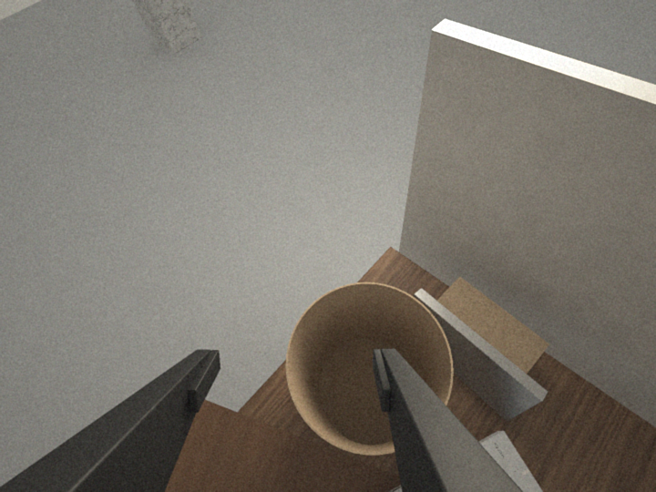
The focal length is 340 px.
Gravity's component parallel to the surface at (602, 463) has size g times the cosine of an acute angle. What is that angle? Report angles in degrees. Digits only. 90
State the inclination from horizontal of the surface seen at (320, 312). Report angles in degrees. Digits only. 89
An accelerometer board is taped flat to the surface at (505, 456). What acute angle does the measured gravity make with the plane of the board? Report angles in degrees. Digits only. 90
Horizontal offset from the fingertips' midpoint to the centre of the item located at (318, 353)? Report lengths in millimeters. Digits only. 45
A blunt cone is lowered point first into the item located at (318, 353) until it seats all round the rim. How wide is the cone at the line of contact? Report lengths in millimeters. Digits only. 137
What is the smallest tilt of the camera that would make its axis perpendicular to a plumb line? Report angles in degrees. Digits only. 59
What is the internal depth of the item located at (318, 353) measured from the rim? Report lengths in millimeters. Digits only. 182
